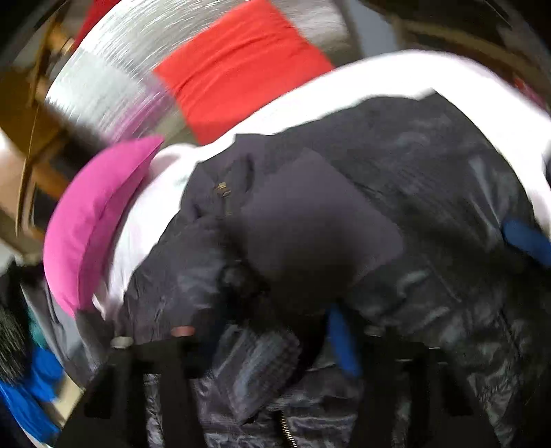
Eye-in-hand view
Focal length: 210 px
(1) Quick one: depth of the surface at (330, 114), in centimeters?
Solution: Approximately 21.9 centimeters.
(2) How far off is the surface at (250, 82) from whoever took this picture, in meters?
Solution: Approximately 0.409 meters.
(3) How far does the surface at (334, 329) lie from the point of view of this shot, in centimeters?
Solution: Approximately 8.7 centimeters.
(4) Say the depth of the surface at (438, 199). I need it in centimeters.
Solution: Approximately 11.2 centimeters.
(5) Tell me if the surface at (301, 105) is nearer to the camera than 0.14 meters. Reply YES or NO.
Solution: NO.
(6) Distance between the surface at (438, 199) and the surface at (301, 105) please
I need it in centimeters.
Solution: Approximately 27.7 centimeters.
